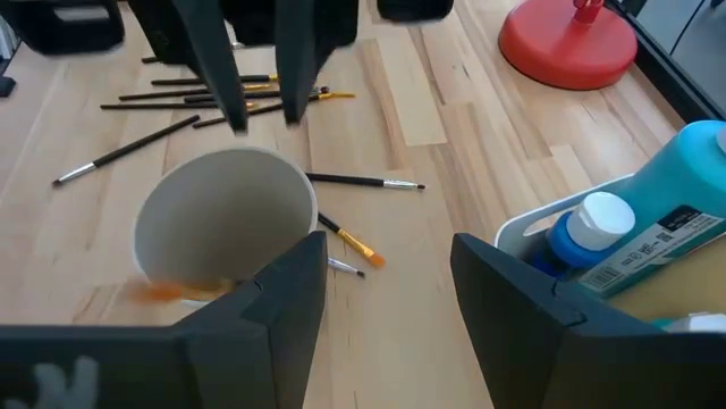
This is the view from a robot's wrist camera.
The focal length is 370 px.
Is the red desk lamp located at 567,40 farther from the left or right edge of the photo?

left

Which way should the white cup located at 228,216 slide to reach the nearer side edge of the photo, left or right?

left

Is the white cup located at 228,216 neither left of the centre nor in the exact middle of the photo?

no

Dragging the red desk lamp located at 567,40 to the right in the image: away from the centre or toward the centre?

away from the centre

